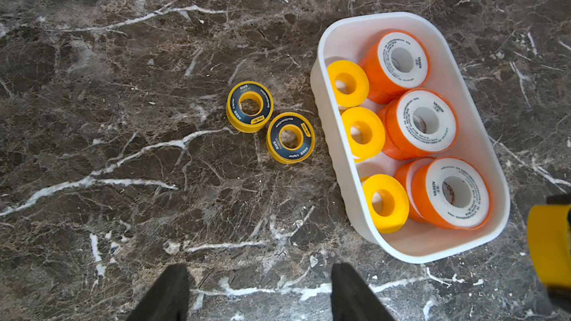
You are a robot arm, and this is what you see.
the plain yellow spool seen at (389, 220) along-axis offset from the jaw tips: 151 mm
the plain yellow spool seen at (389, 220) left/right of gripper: Right
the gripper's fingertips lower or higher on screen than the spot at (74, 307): Higher
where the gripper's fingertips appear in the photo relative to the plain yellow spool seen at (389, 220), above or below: Below
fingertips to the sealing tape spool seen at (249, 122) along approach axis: 211 mm
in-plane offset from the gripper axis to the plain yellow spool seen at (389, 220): 142 mm to the right; 129 mm down
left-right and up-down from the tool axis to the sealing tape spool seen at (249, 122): 10 mm to the left; 48 mm down
